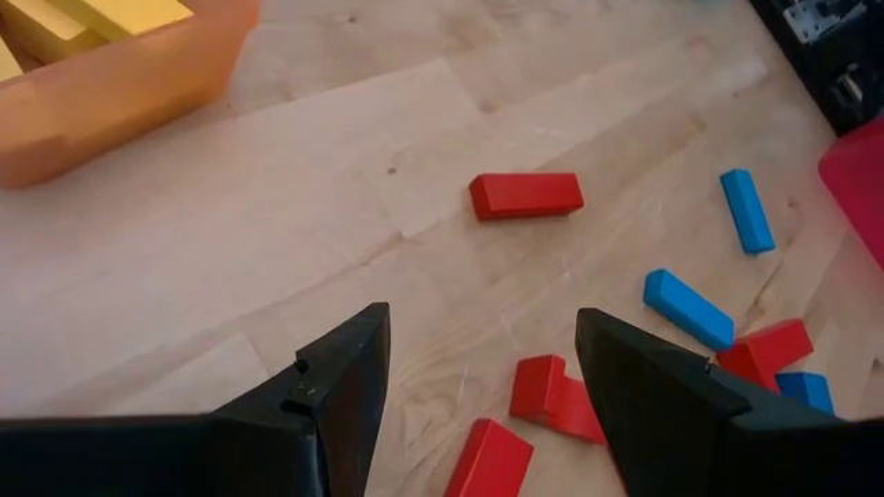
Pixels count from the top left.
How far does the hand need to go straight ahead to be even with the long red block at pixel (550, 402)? Along where the gripper points, the separation between its tips and the long red block at pixel (550, 402) is 8.9 cm.
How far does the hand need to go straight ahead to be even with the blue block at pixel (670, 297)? Along where the gripper points, the separation between its tips and the blue block at pixel (670, 297) is 18.3 cm.
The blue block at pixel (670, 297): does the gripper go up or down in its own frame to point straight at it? In the gripper's frame, the vertical direction toward the blue block at pixel (670, 297) is down.
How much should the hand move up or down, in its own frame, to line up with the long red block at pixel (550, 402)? The up/down move of the end effector in its own frame that lines it up with the long red block at pixel (550, 402) is 9.2 cm down.
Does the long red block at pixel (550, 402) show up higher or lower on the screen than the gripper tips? In the photo, the long red block at pixel (550, 402) appears lower than the gripper tips.
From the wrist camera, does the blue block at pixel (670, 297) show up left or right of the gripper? Compared with the jaws, the blue block at pixel (670, 297) is off to the right.
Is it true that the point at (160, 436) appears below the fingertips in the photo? Yes.
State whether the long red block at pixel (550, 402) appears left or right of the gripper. To center on the long red block at pixel (550, 402), the arm must translate right.
